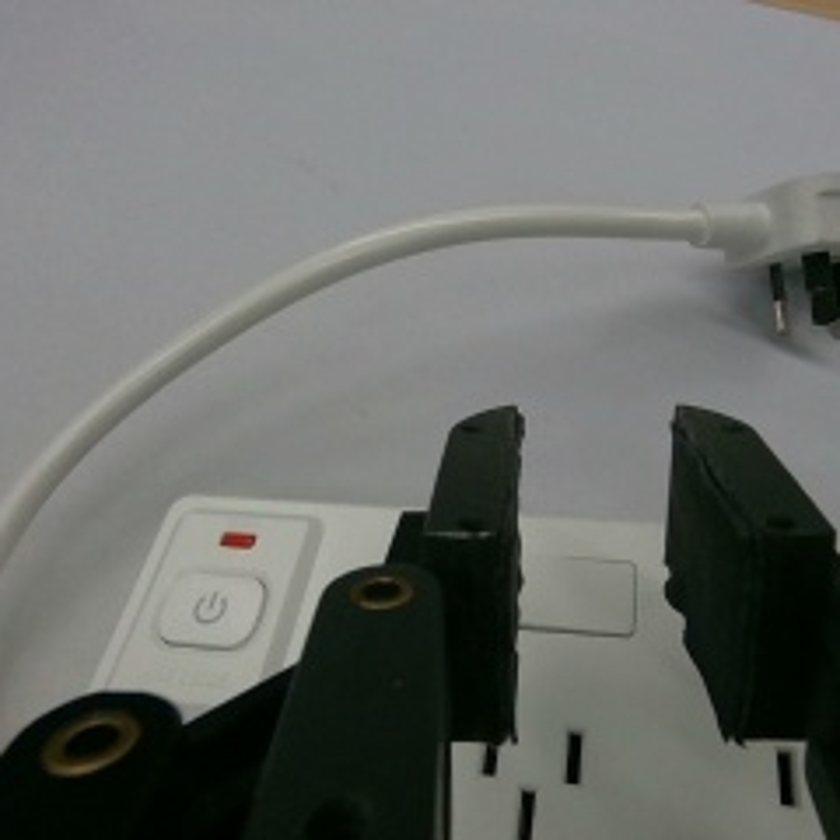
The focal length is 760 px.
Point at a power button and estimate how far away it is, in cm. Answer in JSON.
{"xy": [215, 603], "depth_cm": 13.2}
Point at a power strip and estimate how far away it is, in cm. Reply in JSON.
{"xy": [617, 768], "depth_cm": 11.3}
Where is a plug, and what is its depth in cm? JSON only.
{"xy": [817, 218], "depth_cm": 16.9}
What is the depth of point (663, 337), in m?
0.20
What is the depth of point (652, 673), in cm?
12.1
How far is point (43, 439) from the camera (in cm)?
19.2
